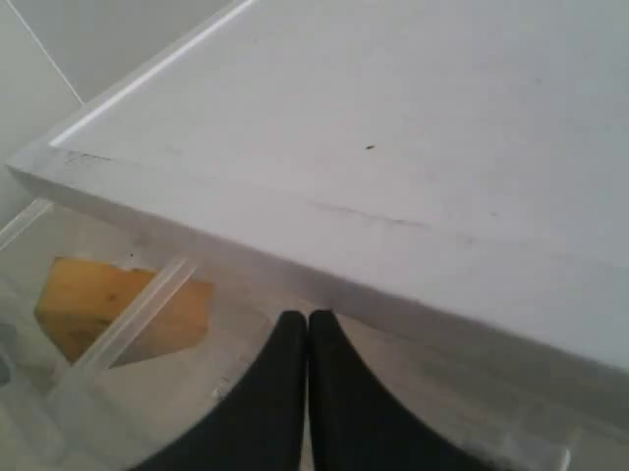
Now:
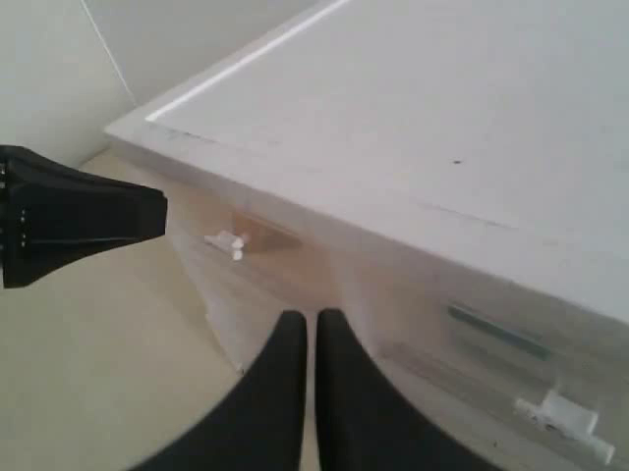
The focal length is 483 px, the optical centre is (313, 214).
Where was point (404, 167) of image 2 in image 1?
[309, 162]
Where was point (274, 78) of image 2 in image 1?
[189, 80]
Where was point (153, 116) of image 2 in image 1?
[59, 139]
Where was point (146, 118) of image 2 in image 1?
[51, 143]
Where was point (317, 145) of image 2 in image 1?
[220, 149]
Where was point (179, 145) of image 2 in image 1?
[73, 169]
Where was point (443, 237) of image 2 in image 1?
[341, 248]
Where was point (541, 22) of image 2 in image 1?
out of view
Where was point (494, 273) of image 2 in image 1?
[396, 291]
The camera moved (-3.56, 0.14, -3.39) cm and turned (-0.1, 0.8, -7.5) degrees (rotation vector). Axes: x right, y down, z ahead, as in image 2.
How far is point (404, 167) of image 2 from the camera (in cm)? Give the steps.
Same point in image 1: (309, 162)
Lens distortion: small
Without the rotation = (309, 162) rotated by (0.1, -0.8, 7.5) degrees = (309, 161)
Disparity in x = 309 − 404 = -95 px
Pixels from centre = 309 − 313 = -4 px
Depth = (focal length × move right − pixels from centre × move ahead) ÷ disparity = (483 × (-3.56) − (-4) × (-3.39)) ÷ (-95) = (-1719.48 − 13.56) ÷ (-95) = -1733.04 ÷ (-95) = 18.2 cm
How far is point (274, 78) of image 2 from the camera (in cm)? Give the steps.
Same point in image 1: (189, 80)
Lens distortion: small
Without the rotation = (189, 80) rotated by (0.1, -0.8, 7.5) degrees = (200, 63)
Disparity in x = 200 − 274 = -74 px
Pixels from centre = 200 − 313 = -113 px
Depth = (focal length × move right − pixels from centre × move ahead) ÷ disparity = (483 × (-3.56) − (-113) × (-3.39)) ÷ (-74) = (-1719.48 − 383.07) ÷ (-74) = -2102.55 ÷ (-74) = 28.4 cm
